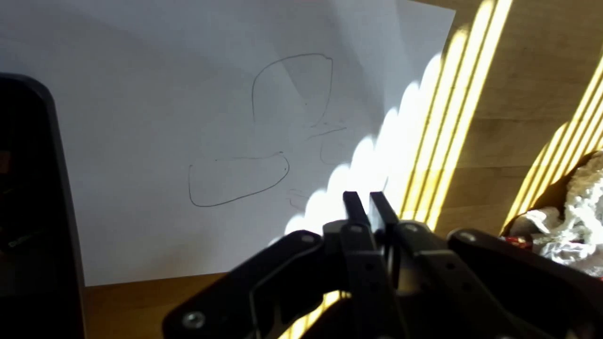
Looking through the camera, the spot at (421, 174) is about 29.9 cm away.
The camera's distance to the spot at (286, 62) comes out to 21.8 cm.
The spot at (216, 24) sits 19.5 cm from the camera.
